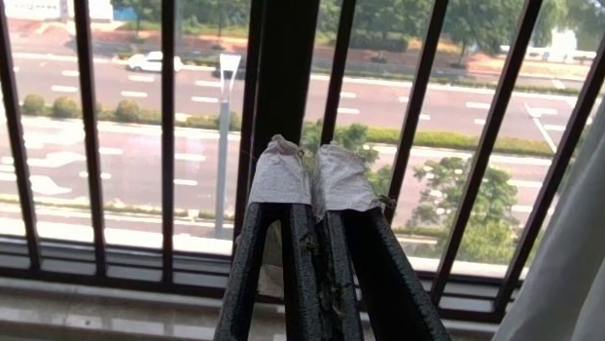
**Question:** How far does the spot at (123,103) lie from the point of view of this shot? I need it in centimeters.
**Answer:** roughly 103.8 cm

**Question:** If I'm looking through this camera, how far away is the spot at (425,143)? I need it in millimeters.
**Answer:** roughly 1087 mm

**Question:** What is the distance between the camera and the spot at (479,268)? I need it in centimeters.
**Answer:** roughly 121.9 cm

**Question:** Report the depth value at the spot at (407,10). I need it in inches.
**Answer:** roughly 36.8 in

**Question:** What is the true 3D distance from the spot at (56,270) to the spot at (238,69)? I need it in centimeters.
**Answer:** roughly 53.9 cm

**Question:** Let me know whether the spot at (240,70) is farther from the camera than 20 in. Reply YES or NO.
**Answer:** YES

